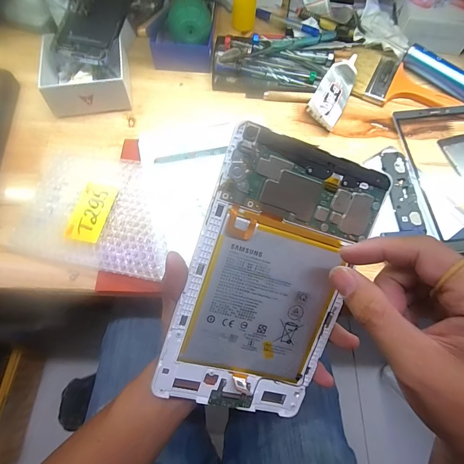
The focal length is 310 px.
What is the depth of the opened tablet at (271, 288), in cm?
22.9
